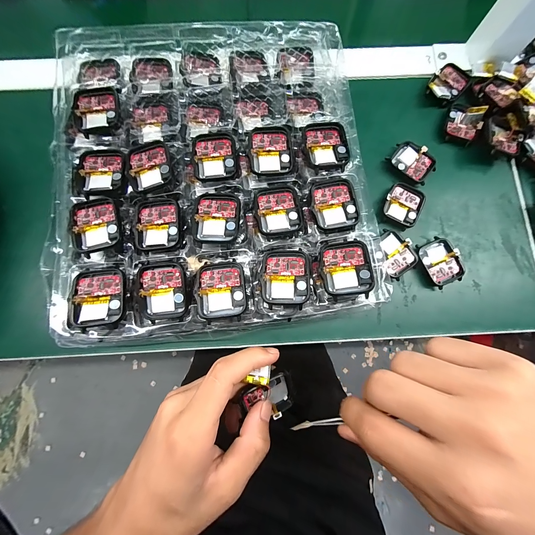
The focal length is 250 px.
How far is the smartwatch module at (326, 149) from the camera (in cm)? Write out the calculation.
Opposite edges: (326, 123), (326, 171)
Actual size ≈ 4.2 cm
Apparent size = 171 - 123 = 48 px
Distance = focal length × actual size / apparent size = 250 × 4.2 / 48 = 21.9 cm
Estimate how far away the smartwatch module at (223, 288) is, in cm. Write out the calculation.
Opposite edges: (220, 264), (220, 318)
Actual size ≈ 4.2 cm
Apparent size = 318 - 264 = 54 px
Distance = focal length × actual size / apparent size = 250 × 4.2 / 54 = 19.4 cm
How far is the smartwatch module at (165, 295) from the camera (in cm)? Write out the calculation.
Opposite edges: (162, 265), (162, 319)
Actual size ≈ 4.3 cm
Apparent size = 319 - 265 = 54 px
Distance = focal length × actual size / apparent size = 250 × 4.3 / 54 = 19.9 cm
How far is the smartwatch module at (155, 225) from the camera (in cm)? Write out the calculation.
Opposite edges: (157, 199), (157, 250)
Actual size ≈ 4.3 cm
Apparent size = 250 - 199 = 51 px
Distance = focal length × actual size / apparent size = 250 × 4.3 / 51 = 21.1 cm
